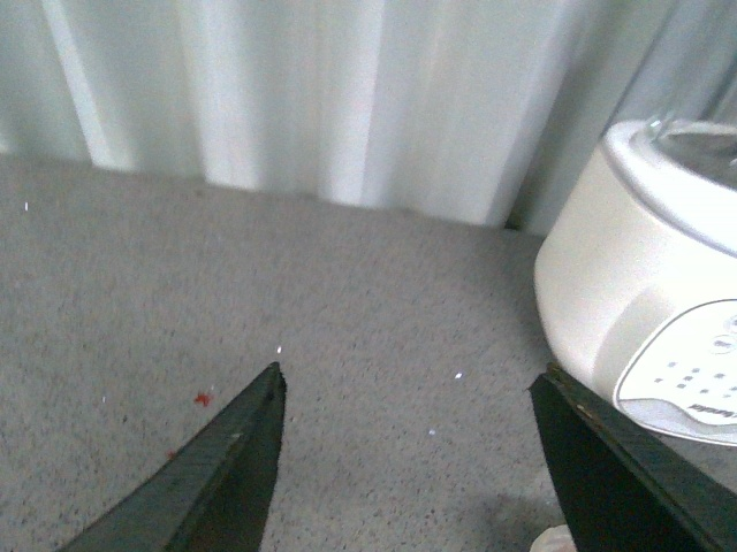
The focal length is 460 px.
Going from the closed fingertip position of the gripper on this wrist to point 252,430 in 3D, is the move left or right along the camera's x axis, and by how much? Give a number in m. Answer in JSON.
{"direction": "left", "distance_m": 0.028}

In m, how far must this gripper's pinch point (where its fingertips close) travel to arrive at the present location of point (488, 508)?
0.241

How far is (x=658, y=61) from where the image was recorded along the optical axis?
0.320 metres

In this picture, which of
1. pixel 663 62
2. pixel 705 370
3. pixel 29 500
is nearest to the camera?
pixel 29 500

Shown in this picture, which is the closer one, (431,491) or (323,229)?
(431,491)

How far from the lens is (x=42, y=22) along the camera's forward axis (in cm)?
45.0

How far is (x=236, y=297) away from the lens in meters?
0.411

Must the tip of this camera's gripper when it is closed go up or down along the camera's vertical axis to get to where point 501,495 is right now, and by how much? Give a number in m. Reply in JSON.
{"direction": "down", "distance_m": 0.120}

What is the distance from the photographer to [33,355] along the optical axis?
0.335 m

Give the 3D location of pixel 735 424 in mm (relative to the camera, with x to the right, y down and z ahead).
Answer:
(255, 99, 317)

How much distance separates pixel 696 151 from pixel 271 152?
0.400 meters

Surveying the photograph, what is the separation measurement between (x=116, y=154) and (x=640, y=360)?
1.856 feet

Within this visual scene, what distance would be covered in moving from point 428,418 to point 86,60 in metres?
0.480

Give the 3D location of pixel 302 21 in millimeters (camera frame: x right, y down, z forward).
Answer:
(-62, -250, 434)

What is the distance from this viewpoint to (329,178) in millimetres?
534

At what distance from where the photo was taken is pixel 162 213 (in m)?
0.495

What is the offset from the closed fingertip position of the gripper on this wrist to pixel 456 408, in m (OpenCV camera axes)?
(0.059, 0.075, 0.250)

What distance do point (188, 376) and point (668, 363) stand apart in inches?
13.00

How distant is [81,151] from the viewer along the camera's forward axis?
21.35 inches

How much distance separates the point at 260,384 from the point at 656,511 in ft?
0.224

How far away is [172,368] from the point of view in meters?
0.343

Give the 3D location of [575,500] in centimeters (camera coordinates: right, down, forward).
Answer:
(3.8, 4.0, 8.4)

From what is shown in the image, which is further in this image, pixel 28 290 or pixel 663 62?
pixel 28 290

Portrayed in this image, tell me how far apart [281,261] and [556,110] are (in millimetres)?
323

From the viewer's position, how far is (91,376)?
328 millimetres

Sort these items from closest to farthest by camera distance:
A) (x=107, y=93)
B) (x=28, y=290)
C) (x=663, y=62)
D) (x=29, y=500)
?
1. (x=29, y=500)
2. (x=663, y=62)
3. (x=28, y=290)
4. (x=107, y=93)
